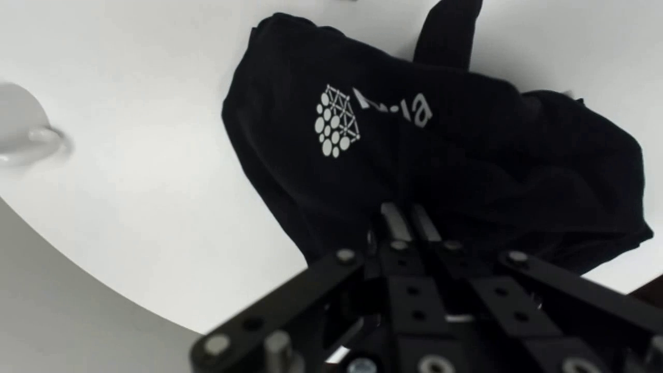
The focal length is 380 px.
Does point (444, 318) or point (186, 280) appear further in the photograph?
point (186, 280)

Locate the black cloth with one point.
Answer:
[440,155]

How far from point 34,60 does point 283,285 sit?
458mm

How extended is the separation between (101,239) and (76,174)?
0.09 meters

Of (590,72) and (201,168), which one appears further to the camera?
(201,168)

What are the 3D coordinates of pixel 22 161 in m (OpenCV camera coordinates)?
(-0.345, -0.030, 0.423)

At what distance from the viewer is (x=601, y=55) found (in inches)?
11.16

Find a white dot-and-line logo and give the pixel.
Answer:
(335,123)

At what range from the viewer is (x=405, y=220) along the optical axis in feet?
0.50

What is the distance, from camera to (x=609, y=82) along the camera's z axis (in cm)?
28.9

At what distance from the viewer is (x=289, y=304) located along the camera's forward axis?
9.9cm

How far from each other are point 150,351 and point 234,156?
1.488ft

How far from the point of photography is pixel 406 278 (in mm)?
104

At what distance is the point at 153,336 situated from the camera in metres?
0.64

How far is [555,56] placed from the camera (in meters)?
0.29

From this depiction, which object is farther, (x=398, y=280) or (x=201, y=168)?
(x=201, y=168)

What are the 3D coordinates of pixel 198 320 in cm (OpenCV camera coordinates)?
(-18.2, 18.1, 51.8)

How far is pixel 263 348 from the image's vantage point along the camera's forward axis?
0.09 metres

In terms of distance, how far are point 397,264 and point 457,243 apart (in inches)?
1.04
